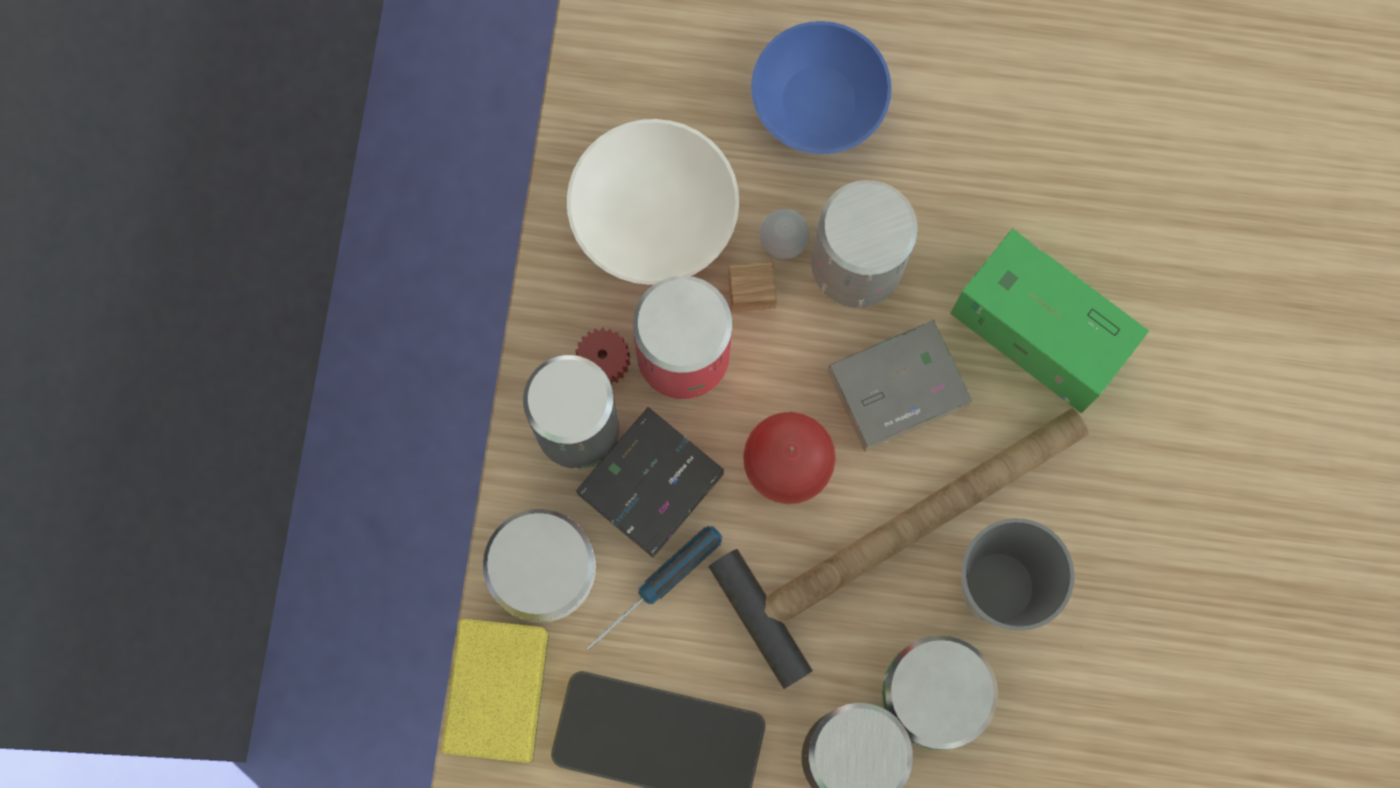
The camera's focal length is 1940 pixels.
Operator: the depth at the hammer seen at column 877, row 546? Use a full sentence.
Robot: The distance between the lens and the hammer seen at column 877, row 546 is 1.49 metres.
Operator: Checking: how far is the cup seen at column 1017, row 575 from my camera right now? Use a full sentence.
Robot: The cup seen at column 1017, row 575 sits 1.51 metres from the camera.
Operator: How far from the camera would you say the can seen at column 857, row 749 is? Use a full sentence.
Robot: From the lens, the can seen at column 857, row 749 is about 1.38 metres away.
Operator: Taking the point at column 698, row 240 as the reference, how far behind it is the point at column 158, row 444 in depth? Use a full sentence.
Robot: Along the optical axis, the point at column 158, row 444 is offset behind the point at column 698, row 240 by 0.32 metres.
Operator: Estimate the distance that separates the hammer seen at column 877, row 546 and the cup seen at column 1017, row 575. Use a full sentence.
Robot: A string stretched from the hammer seen at column 877, row 546 to the cup seen at column 1017, row 575 would measure 0.11 metres.
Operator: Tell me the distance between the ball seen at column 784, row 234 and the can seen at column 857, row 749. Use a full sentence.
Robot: Measured in 3D, the distance from the ball seen at column 784, row 234 to the can seen at column 857, row 749 is 0.41 metres.
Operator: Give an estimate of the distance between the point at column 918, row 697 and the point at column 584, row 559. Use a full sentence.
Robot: The distance separating the point at column 918, row 697 and the point at column 584, row 559 is roughly 0.27 metres.
